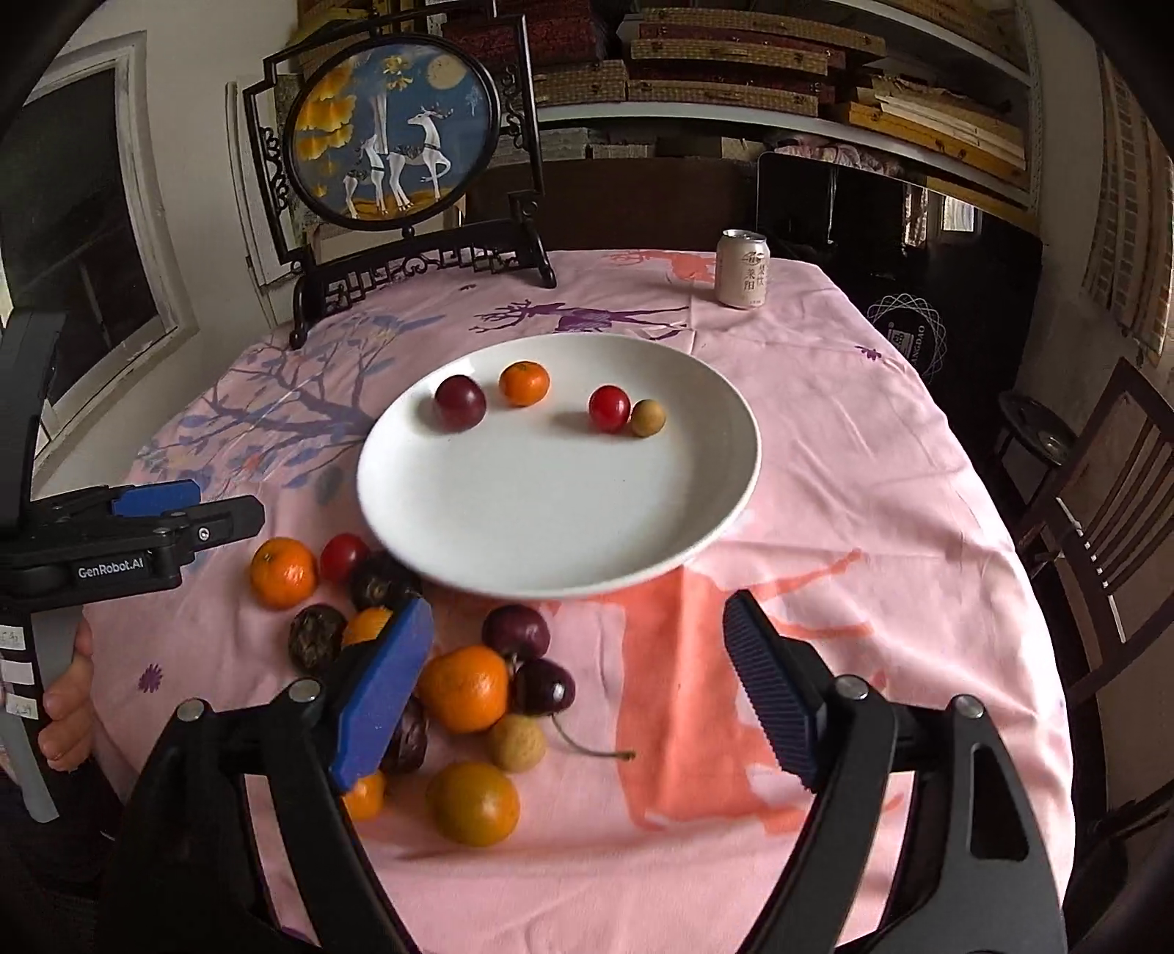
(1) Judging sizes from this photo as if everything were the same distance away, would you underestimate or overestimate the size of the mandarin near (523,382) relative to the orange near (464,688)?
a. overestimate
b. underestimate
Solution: b. underestimate
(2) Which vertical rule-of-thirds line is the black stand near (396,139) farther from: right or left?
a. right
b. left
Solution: a. right
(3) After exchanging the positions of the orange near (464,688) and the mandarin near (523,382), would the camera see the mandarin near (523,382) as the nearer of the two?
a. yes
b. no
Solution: a. yes
